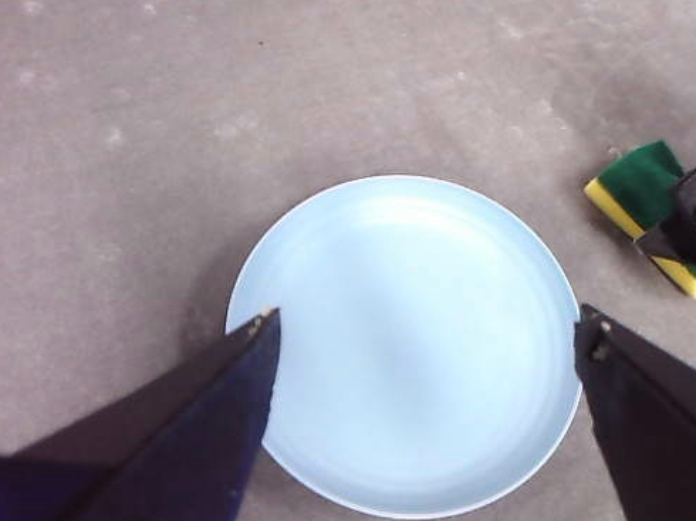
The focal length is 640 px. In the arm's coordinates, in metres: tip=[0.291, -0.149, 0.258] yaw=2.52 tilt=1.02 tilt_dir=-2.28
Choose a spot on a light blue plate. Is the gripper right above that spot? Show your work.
Light blue plate: pixel (428, 388)
Going straight down, the gripper lands: below the image
Error right in the image ≈ 0.032 m
Error up in the image ≈ 0.087 m
Image right, in the arm's axes = (cos(yaw), sin(yaw)) = (cos(2.52), sin(2.52)) = (-0.813, 0.582)
Image up, in the arm's axes = (-sin(yaw), cos(yaw)) = (-0.582, -0.813)
Move = error right × image right + error up × image up = 0.032 × (-0.813, 0.582) + 0.087 × (-0.582, -0.813) = (-0.077, -0.052) m
New position = tip + move = (0.291, -0.149) + (-0.077, -0.052) = (0.214, -0.201) m
Length of the move = √((-0.077)² + (-0.052)²) = 0.093 m
Lined up (within 0.02 m)? 0.093 ≥ 0.02, so no
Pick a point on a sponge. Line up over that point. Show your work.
Sponge: pixel (631, 190)
Going straight down, the gripper lands: below the image
Error right in the image ≈ 0.169 m
Error up in the image ≈ 0.219 m
Image right, in the arm's axes = (cos(yaw), sin(yaw)) = (cos(2.52), sin(2.52)) = (-0.813, 0.582)
Image up, in the arm's axes = (-sin(yaw), cos(yaw)) = (-0.582, -0.813)
Move = error right × image right + error up × image up = 0.169 × (-0.813, 0.582) + 0.219 × (-0.582, -0.813) = (-0.265, -0.080) m
New position = tip + move = (0.291, -0.149) + (-0.265, -0.080) = (0.026, -0.229) m
Length of the move = √((-0.265)² + (-0.080)²) = 0.277 m
Already lined up (within 0.02 m)? 0.277 ≥ 0.02, so no
